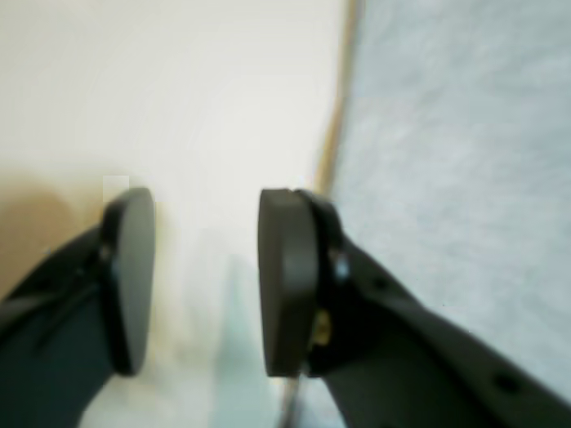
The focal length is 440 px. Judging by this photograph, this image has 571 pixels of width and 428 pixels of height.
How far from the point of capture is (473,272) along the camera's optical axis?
0.547 feet

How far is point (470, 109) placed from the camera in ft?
0.563

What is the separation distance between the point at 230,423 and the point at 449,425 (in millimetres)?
131

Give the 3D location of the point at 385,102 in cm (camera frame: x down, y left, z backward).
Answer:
(-4.1, -3.6, -17.6)

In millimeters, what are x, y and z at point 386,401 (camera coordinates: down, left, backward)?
(33, -17, -79)

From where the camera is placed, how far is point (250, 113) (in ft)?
0.601

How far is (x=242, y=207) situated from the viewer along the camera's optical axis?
180 millimetres

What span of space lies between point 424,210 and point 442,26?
6.8cm

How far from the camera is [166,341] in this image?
18.0cm

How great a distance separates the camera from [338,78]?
17.9cm

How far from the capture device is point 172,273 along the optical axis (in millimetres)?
182

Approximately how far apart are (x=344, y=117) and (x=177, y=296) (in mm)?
98

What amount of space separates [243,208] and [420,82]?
3.16 inches

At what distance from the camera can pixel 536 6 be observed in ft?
0.567

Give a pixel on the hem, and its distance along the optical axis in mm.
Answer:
(339, 104), 178 mm
